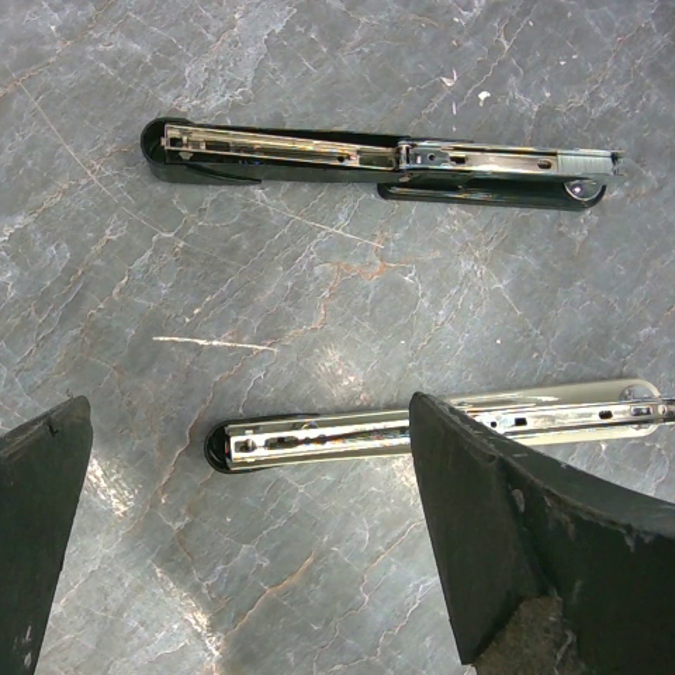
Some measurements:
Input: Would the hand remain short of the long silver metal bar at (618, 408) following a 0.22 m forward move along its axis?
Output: No.
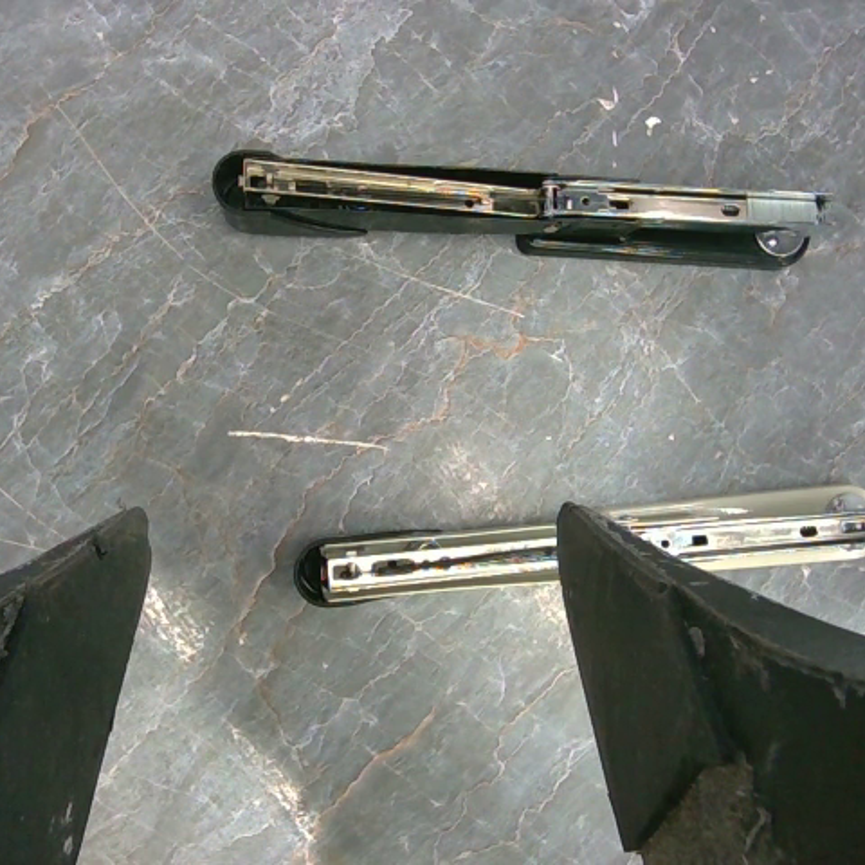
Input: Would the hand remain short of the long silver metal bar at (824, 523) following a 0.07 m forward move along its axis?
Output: Yes.
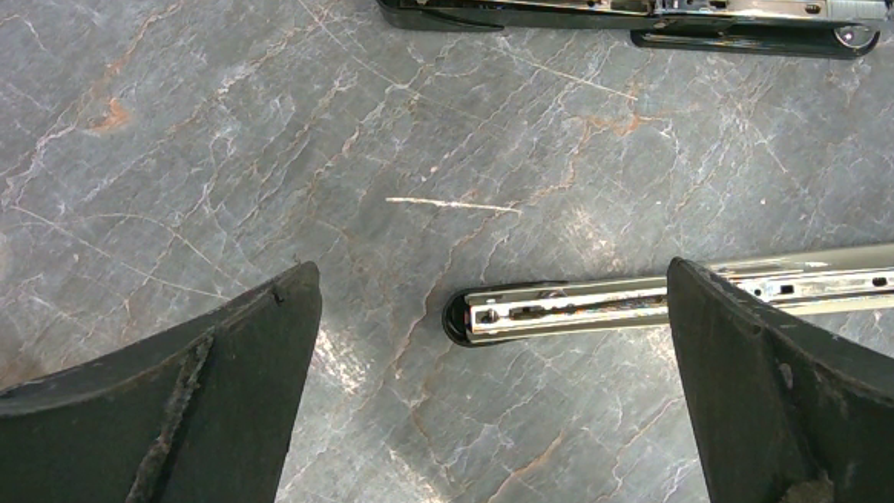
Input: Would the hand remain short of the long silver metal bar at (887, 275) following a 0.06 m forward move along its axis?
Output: Yes.
